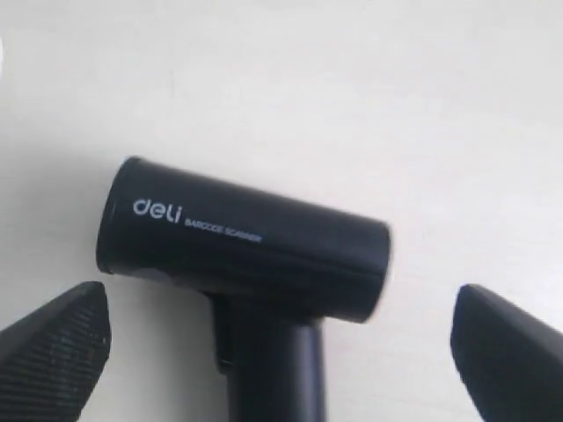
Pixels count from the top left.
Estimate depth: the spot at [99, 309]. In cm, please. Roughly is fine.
around 10 cm
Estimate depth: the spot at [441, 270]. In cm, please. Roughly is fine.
around 21 cm
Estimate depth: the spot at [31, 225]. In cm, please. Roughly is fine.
around 20 cm
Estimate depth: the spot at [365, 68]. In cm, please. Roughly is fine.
around 22 cm
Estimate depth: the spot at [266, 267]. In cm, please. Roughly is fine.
around 14 cm
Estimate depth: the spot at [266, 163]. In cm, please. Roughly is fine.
around 21 cm
